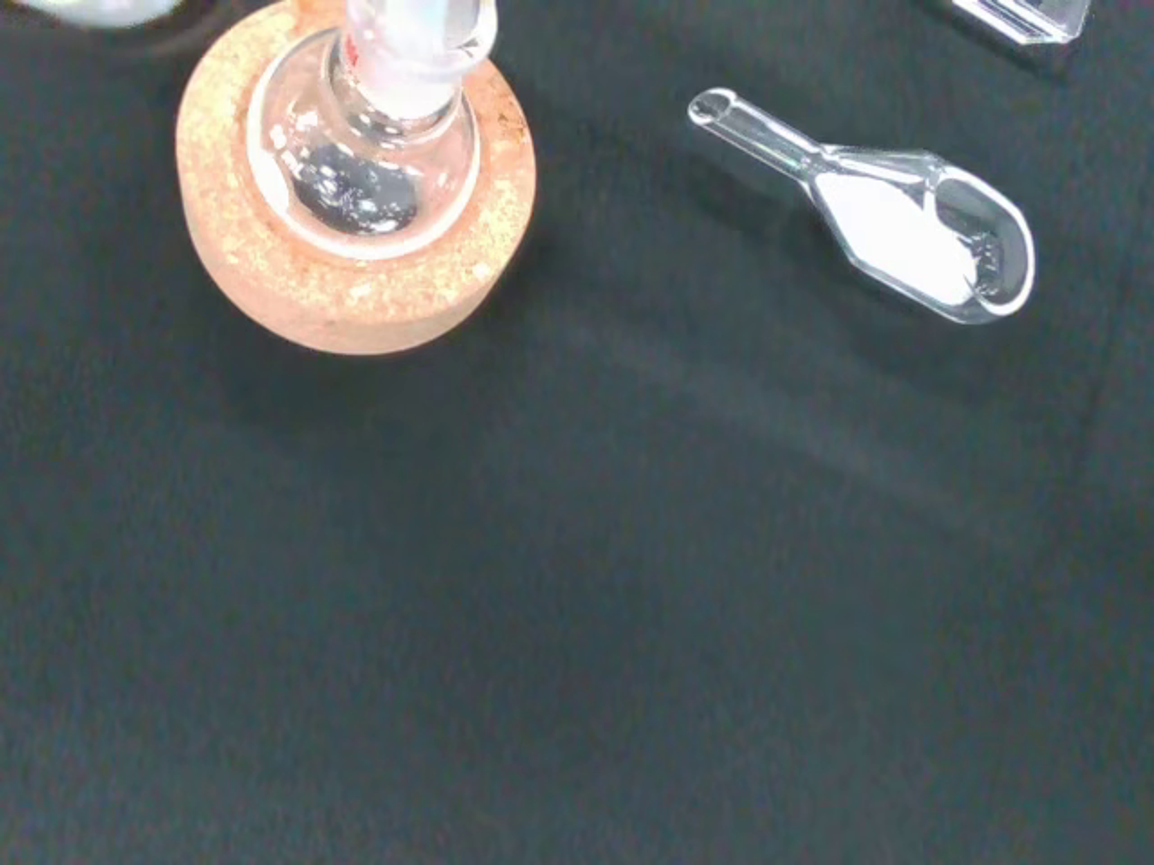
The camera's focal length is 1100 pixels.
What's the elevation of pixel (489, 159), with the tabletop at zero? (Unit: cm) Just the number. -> 2.9
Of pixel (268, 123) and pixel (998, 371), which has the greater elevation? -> pixel (268, 123)
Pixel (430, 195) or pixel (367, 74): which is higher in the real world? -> pixel (367, 74)
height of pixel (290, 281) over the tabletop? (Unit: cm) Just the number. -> 2.6
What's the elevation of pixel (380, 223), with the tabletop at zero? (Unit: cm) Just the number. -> 3.1
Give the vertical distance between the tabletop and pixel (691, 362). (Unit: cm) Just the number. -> 0.0
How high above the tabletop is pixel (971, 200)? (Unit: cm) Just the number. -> 1.9
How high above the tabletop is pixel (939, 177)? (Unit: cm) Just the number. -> 2.3
